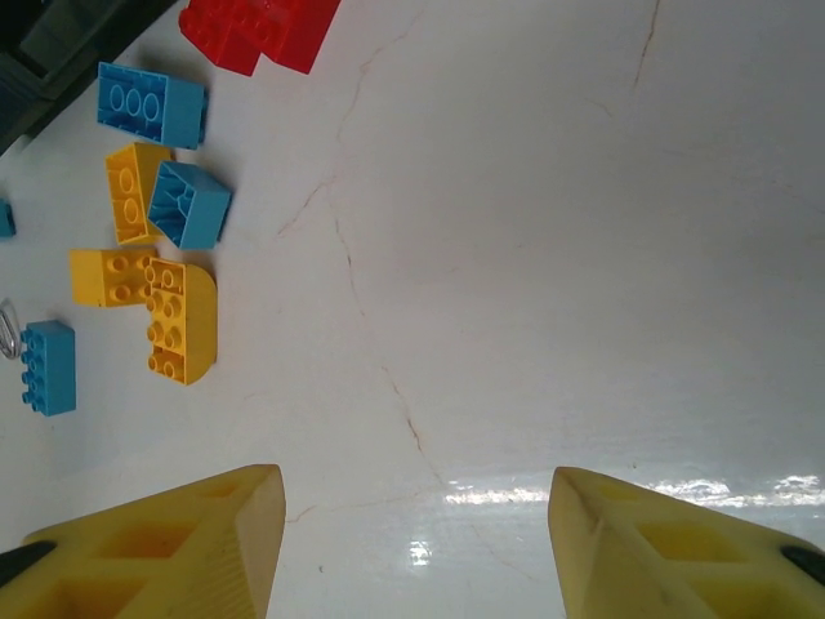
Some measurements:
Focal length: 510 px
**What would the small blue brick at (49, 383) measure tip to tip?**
Measured end to end, the small blue brick at (49, 383) is approximately 6.9 cm.

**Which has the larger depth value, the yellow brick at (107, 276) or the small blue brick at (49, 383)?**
Of the pair the yellow brick at (107, 276) and the small blue brick at (49, 383), the one farther out is the small blue brick.

